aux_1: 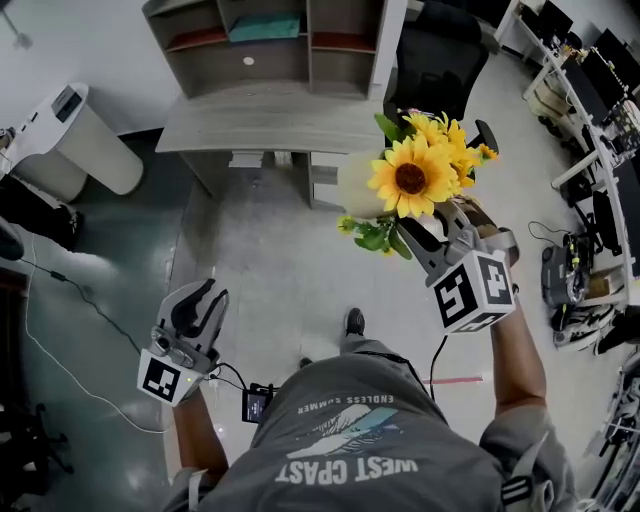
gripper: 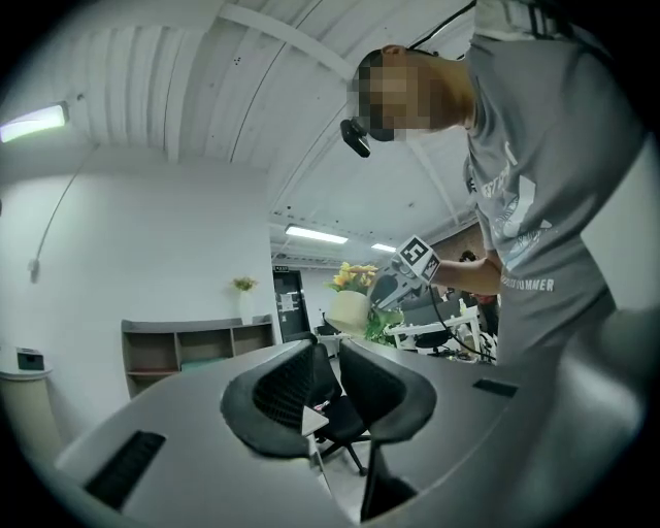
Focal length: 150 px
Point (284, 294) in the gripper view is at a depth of 9.4 feet.
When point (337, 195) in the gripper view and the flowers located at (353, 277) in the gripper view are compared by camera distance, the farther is point (337, 195) in the gripper view.
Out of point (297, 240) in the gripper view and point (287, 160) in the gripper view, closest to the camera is point (287, 160) in the gripper view.
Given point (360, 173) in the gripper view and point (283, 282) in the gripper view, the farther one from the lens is point (283, 282) in the gripper view.
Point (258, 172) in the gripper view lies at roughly 3.9 feet from the camera.
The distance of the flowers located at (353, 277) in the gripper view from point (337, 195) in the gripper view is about 5.0 feet.
